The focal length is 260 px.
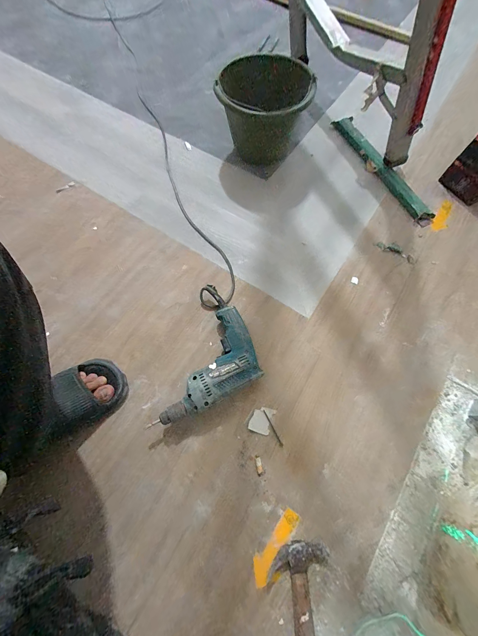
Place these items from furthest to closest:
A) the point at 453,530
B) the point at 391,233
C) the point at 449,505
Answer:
1. the point at 391,233
2. the point at 449,505
3. the point at 453,530

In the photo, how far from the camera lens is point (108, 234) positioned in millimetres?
717

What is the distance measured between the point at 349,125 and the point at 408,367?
2.520 feet

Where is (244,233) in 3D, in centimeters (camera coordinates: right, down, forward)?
(1.4, -22.4, 68.7)

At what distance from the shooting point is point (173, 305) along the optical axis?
613 mm

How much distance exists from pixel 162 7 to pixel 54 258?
1433mm

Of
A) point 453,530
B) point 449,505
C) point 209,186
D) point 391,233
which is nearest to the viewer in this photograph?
point 453,530

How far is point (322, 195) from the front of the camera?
2.405 ft

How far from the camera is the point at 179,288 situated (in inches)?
24.69

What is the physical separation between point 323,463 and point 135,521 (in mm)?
359

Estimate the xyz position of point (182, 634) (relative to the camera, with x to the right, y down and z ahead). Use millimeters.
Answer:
(-90, 507, 414)

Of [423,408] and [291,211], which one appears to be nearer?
[423,408]

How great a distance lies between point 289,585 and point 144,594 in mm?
240

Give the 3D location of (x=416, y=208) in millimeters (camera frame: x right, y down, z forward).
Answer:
(477, -293, 695)

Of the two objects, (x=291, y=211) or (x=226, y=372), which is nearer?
(x=226, y=372)

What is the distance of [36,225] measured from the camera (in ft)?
2.378

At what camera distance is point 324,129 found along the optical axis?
826 millimetres

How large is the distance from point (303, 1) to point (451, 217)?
791mm

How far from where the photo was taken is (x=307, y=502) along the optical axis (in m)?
0.472

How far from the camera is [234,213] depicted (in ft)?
2.342

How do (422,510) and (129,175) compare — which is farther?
(129,175)

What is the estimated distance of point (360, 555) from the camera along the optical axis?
0.440 meters

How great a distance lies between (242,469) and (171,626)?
25.0 centimetres
